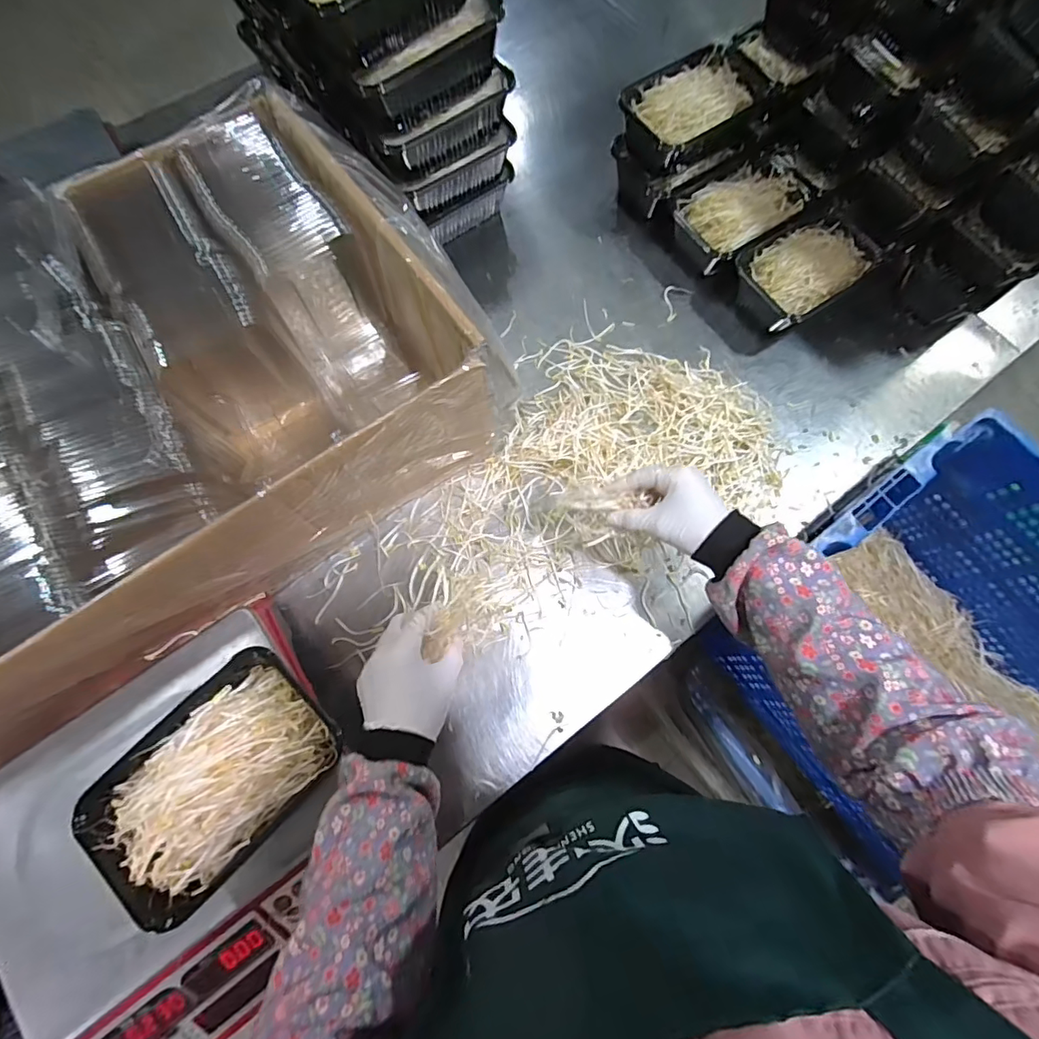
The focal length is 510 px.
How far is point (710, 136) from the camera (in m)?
0.649
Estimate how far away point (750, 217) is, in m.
0.688
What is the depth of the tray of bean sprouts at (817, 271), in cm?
69.0
